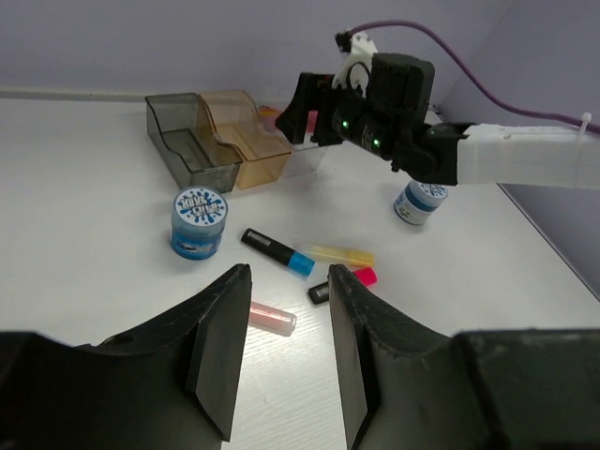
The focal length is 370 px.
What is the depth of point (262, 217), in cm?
53.7
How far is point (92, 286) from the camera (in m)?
0.398
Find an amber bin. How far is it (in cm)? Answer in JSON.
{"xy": [267, 168], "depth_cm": 54.1}
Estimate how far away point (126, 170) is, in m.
0.509
